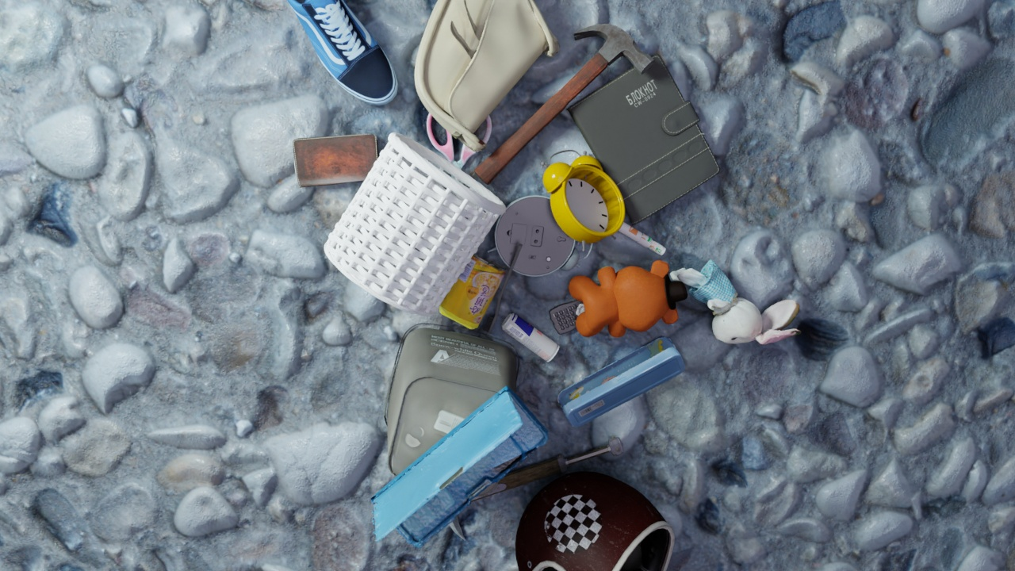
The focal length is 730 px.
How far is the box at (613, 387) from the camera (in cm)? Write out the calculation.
Endpoints: (564, 414), (678, 351)
Real size ≈ 21.0 cm
Size in pixels = √((678 − 564)² + (414 − 351)²) = 130 px
Depth = focal length × real size ÷ size in pixels = 730 × 21.0 ÷ 130 = 117.9 cm
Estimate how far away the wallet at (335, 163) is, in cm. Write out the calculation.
Endpoints: (294, 162), (377, 156)
Real size ≈ 12.4 cm
Size in pixels = √((377 − 294)² + (162 − 156)²) = 83 px
Depth = focal length × real size ÷ size in pixels = 730 × 12.4 ÷ 83 = 109.1 cm
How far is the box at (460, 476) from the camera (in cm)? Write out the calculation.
Endpoints: (375, 539), (529, 409)
Real size ≈ 24.9 cm
Size in pixels = √((529 − 375)² + (539 − 409)²) = 202 px
Depth = focal length × real size ÷ size in pixels = 730 × 24.9 ÷ 202 = 90.0 cm
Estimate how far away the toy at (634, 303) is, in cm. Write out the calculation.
Endpoints: (576, 316), (686, 295)
Real size ≈ 17.1 cm
Size in pixels = √((686 − 576)² + (316 − 295)²) = 112 px
Depth = focal length × real size ÷ size in pixels = 730 × 17.1 ÷ 112 = 111.5 cm
